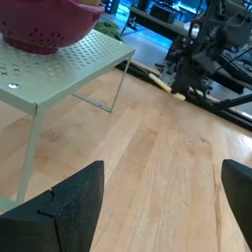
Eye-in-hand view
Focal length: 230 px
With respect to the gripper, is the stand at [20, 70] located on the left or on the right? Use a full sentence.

With respect to the fingers, the stand at [20, 70] is located on the left.

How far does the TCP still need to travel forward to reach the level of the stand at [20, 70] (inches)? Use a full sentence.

Along where the gripper points, the separation between its tips and the stand at [20, 70] is 5.1 in.

